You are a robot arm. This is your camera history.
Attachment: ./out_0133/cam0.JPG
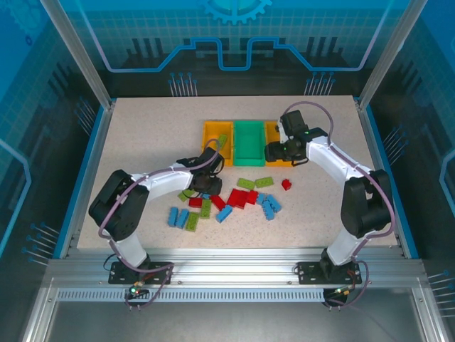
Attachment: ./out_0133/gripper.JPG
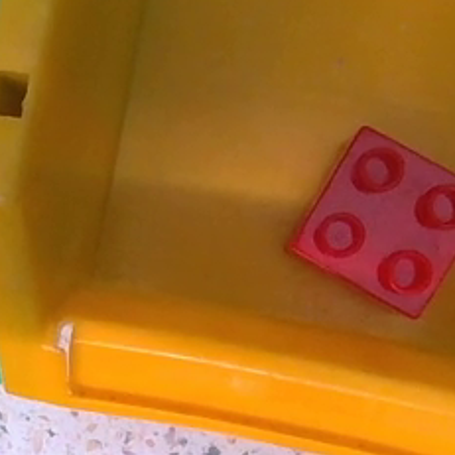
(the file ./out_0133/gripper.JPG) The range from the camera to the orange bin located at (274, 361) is 148mm.
